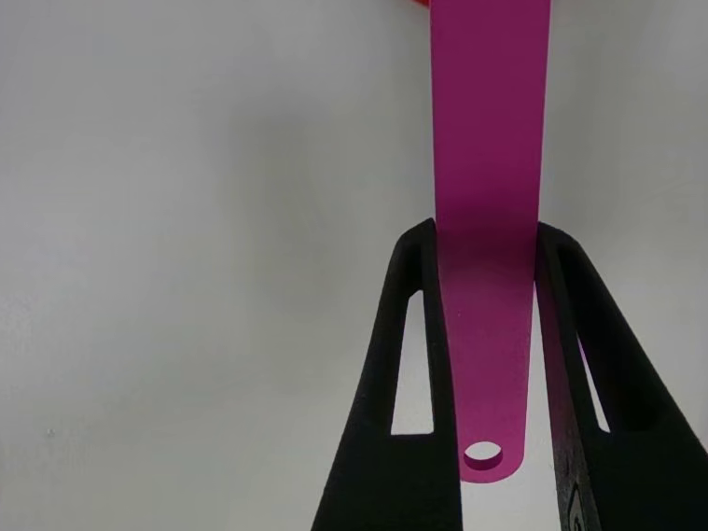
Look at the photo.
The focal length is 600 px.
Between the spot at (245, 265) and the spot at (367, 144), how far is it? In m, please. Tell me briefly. Straight line: 0.052m.
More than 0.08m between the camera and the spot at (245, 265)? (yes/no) yes
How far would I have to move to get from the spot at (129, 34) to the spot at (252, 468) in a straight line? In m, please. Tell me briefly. Approximately 0.137m.
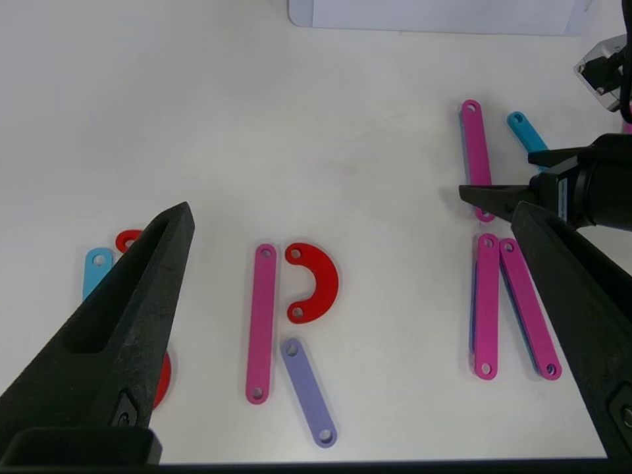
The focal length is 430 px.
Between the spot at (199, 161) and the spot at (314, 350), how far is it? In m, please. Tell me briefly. Straight line: 0.197m.
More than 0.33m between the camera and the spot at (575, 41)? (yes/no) yes
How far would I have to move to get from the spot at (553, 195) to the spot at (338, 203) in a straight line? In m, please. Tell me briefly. Approximately 0.177m.
